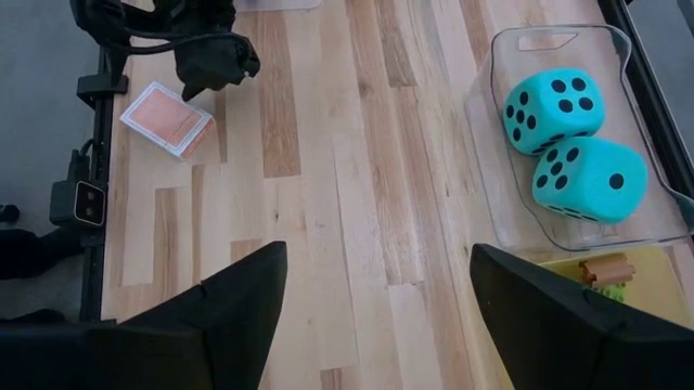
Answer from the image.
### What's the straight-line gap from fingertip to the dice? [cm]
38.7

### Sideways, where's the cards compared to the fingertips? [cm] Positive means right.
-24.7

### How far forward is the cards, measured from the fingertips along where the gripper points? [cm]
36.2

